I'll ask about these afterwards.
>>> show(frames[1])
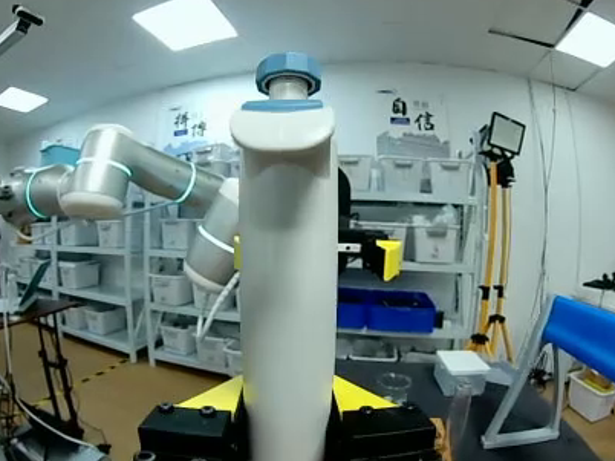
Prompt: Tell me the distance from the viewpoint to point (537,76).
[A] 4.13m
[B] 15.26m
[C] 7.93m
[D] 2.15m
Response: D

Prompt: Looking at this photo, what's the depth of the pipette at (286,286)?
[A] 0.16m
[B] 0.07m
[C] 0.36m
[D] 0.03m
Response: B

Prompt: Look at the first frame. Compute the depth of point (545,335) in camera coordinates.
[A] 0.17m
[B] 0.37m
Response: B

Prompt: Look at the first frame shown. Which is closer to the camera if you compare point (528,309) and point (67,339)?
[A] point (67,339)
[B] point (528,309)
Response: B

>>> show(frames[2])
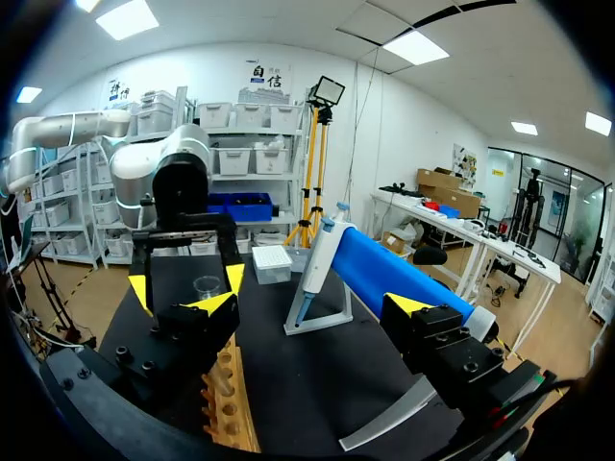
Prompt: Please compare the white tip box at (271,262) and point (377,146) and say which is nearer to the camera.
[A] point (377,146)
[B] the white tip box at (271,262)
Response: B

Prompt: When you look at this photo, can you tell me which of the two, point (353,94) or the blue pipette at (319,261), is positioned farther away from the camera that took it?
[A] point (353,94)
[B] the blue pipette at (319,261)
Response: A

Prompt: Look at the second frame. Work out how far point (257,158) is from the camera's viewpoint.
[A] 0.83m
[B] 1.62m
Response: B

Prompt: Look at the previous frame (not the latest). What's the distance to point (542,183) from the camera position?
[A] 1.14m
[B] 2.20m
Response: B

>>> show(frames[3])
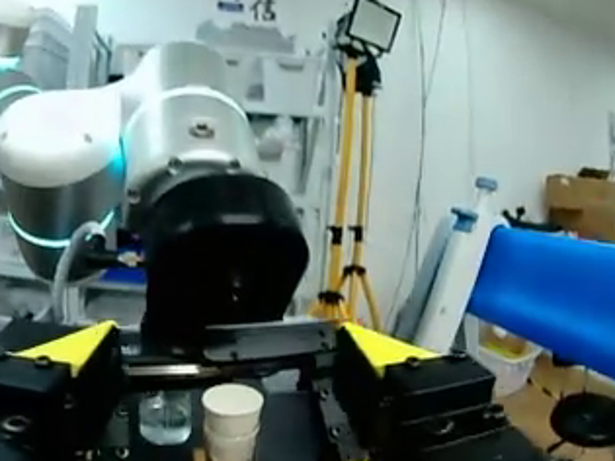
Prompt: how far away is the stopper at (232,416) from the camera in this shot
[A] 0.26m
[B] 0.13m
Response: B

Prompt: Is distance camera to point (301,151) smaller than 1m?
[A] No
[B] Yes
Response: A

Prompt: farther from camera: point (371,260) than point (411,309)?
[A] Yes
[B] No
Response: A

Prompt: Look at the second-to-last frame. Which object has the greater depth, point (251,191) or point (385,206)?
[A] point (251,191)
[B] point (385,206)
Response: B

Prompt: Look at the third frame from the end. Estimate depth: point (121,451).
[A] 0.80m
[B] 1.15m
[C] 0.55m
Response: B

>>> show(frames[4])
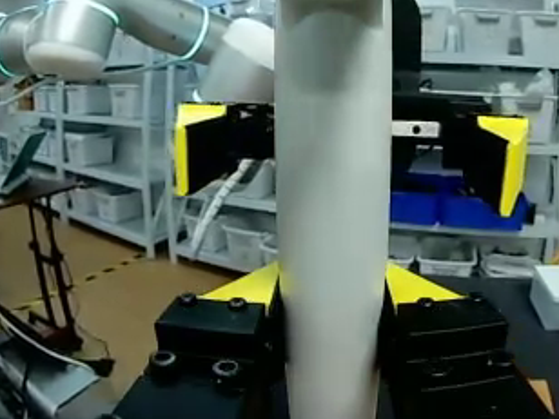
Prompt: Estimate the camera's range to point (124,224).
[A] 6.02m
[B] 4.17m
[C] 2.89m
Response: C

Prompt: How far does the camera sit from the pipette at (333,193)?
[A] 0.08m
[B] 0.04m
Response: A

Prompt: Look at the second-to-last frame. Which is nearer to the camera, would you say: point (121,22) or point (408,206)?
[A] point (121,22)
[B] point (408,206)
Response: A

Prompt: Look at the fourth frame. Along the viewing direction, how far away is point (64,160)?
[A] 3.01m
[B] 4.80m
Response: A

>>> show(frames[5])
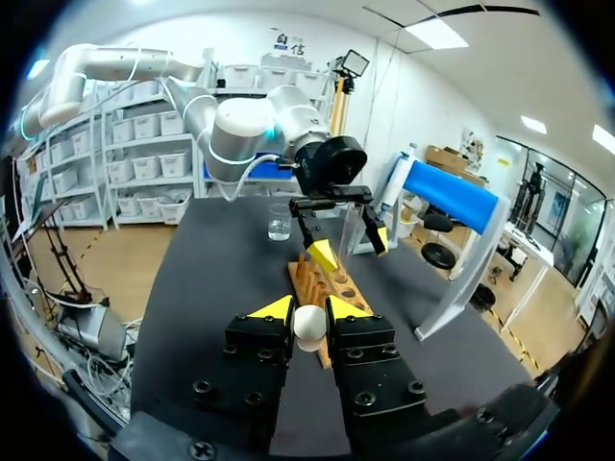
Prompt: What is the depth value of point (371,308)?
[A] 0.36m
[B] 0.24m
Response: A

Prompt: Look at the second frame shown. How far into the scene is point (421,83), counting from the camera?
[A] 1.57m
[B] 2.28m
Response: B

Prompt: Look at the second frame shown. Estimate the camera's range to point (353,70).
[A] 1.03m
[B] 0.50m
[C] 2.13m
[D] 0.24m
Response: C

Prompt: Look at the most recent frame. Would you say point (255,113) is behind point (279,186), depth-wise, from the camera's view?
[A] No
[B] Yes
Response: A

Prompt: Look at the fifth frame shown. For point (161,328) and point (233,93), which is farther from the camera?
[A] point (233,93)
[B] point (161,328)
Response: A

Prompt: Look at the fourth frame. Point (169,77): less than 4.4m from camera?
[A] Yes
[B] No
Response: A

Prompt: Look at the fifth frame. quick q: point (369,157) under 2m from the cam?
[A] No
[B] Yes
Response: A

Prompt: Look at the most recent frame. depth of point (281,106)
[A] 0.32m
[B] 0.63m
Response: A

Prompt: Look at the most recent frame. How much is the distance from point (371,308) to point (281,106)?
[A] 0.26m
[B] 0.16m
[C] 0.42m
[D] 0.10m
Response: C

